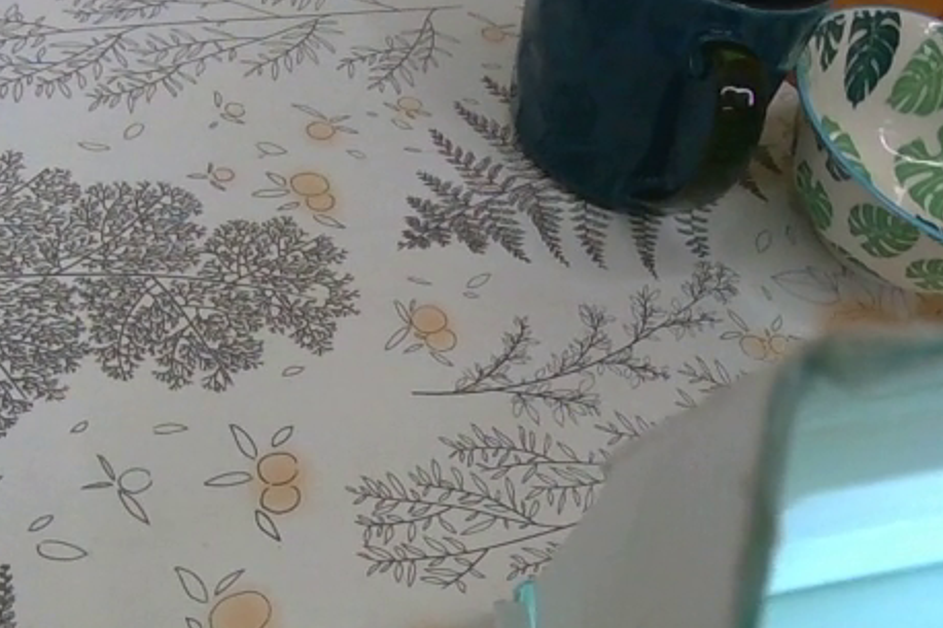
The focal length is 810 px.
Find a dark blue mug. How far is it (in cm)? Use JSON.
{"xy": [672, 17], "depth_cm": 21.0}
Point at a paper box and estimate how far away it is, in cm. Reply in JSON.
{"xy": [896, 606], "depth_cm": 19.7}
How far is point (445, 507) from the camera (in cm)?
20.6
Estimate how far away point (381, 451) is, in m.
0.209
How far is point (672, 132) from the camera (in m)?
0.242
